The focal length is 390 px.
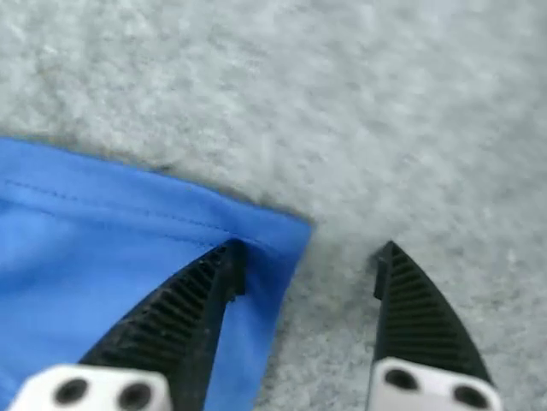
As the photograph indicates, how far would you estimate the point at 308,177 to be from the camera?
0.11 metres

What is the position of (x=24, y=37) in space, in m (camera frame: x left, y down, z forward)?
(0.060, -0.040, 0.095)

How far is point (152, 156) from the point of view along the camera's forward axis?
10.7cm

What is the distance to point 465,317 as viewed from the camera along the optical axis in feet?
0.42

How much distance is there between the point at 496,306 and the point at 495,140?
0.06m

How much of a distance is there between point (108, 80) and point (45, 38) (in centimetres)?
1.7

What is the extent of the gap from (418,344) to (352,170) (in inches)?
1.83

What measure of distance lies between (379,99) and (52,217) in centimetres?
9.4

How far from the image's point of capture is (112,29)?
9.3 cm

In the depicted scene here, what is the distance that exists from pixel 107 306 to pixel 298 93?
0.09m

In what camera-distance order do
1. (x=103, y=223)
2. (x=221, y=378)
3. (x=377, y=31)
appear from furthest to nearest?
(x=221, y=378)
(x=103, y=223)
(x=377, y=31)

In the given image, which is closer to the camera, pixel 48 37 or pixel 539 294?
pixel 48 37

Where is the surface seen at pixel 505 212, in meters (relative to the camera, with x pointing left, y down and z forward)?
(-0.067, 0.003, 0.111)

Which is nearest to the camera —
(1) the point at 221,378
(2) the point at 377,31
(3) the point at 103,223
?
(2) the point at 377,31

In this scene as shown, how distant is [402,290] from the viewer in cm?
9.8

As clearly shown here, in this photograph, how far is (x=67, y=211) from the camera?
0.356ft

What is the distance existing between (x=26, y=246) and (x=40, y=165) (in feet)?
0.09

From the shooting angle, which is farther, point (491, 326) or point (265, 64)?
point (491, 326)

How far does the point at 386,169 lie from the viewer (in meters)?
0.11

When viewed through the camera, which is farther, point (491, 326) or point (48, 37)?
point (491, 326)

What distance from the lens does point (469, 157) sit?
10.4 cm

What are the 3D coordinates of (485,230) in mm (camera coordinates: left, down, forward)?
(-63, 9, 114)

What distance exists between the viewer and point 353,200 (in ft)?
0.36
